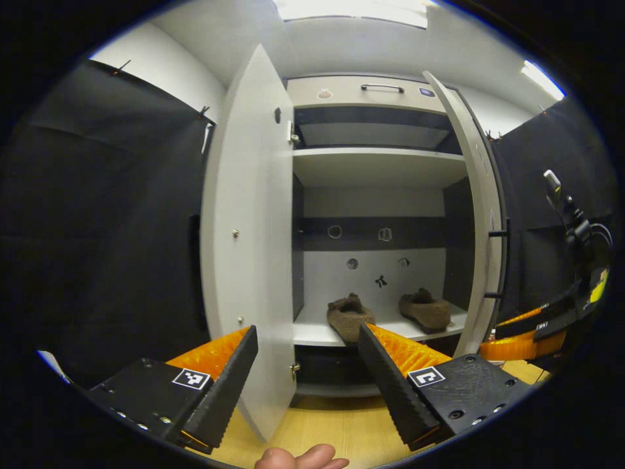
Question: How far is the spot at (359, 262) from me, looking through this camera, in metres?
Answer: That's 0.636 metres.

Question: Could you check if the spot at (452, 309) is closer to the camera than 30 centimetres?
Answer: nope

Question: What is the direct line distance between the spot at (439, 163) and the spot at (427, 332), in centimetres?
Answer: Close to 46.3 centimetres.

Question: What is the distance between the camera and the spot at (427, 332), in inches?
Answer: Its depth is about 14.8 inches.

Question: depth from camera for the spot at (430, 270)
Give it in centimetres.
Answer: It's roughly 60.6 centimetres from the lens.

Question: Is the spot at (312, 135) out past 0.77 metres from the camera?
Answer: nope

